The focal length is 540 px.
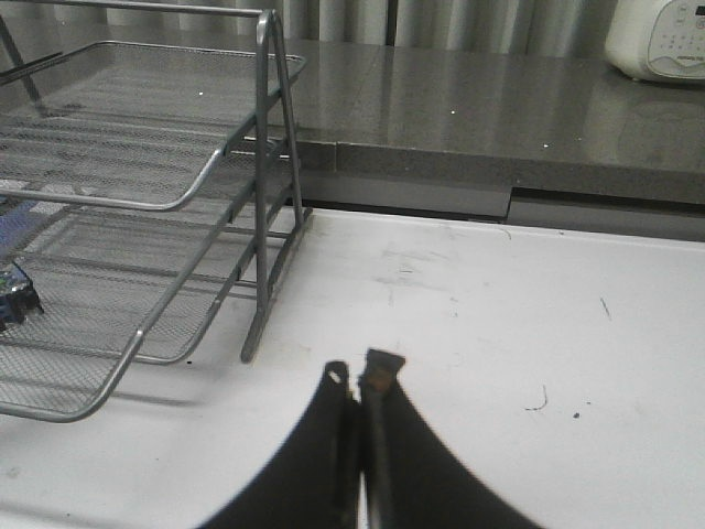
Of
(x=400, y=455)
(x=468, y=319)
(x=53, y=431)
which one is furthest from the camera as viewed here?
(x=468, y=319)

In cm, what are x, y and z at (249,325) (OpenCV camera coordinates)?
(-9.5, 7.0, 51.4)

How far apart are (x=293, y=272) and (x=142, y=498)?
0.923ft

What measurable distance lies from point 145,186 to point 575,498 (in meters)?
0.372

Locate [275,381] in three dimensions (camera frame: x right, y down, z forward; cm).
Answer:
(-6.1, 10.9, 45.4)

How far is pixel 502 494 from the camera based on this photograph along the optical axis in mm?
373

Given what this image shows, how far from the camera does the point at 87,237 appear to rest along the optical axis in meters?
0.618

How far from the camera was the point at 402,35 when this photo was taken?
113.5cm

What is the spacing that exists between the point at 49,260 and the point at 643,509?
1.912 ft

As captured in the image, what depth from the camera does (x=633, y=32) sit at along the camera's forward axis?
914 mm

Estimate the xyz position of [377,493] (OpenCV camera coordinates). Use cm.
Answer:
(0.4, 3.1, 7.1)

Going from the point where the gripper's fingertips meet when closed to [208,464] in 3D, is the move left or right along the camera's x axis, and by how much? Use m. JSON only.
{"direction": "left", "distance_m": 0.102}

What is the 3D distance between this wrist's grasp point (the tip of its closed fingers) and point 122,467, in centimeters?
32.8

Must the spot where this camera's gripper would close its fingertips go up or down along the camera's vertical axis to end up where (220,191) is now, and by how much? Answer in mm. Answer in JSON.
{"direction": "up", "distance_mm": 84}

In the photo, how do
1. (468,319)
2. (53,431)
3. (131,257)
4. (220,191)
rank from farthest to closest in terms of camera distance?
(131,257) → (468,319) → (220,191) → (53,431)

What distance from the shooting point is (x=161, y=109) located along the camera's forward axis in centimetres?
55.7

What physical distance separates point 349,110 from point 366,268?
27.3 cm

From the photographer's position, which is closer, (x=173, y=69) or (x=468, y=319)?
(x=468, y=319)

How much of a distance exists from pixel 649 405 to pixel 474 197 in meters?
0.322

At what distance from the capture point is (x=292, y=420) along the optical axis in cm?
42.1

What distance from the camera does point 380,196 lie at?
2.321 feet

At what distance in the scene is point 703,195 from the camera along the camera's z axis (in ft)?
2.089

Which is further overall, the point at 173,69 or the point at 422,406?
the point at 173,69

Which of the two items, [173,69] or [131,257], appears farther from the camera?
[173,69]

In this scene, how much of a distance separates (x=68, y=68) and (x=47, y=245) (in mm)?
194

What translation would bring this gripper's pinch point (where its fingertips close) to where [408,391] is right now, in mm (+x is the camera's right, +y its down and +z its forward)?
(46, 84, 334)

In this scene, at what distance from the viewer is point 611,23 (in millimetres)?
993
